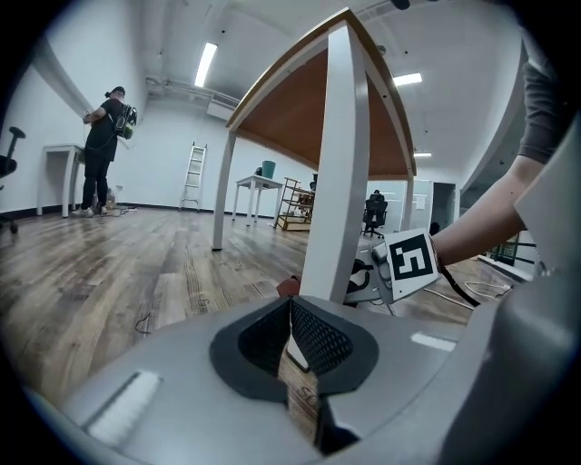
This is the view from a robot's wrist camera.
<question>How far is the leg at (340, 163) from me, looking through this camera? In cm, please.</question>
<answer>15.0</answer>
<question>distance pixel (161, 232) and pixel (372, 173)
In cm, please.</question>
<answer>178.3</answer>
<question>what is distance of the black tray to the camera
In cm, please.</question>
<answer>not in the image</answer>
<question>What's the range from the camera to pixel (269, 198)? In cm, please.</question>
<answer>462.1</answer>
